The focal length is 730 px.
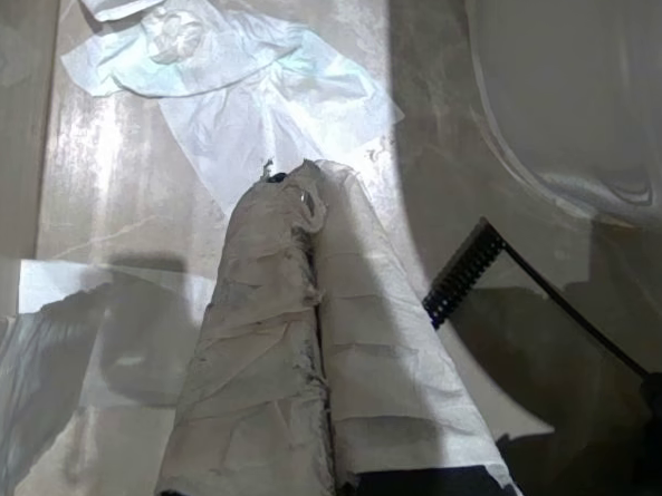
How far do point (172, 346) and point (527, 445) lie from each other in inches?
11.96

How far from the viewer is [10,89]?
45.8 centimetres

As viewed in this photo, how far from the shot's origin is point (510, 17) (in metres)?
0.538

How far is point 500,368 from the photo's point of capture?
0.622 meters

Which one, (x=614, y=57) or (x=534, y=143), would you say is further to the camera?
(x=534, y=143)

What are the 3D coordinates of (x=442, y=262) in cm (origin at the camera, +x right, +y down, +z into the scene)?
(8.8, 1.1, 61.0)

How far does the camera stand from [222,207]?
0.577 m

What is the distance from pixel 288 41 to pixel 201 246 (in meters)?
0.179

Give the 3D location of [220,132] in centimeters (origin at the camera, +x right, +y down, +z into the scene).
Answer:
(-8.9, -9.3, 57.2)

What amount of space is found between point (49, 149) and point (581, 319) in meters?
0.451

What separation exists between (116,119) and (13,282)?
151 millimetres

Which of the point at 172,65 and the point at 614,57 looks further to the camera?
the point at 172,65

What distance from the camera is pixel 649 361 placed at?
25.10 inches

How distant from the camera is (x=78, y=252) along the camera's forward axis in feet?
1.827

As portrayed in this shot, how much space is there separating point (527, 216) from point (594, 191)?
0.207 feet

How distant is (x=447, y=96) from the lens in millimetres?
605

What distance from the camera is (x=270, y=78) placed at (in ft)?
1.893

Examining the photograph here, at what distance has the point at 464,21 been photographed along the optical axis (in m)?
0.604

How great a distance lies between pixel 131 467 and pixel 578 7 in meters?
0.463

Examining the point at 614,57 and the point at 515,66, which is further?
the point at 515,66

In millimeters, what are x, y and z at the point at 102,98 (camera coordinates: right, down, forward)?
(-182, -119, 558)
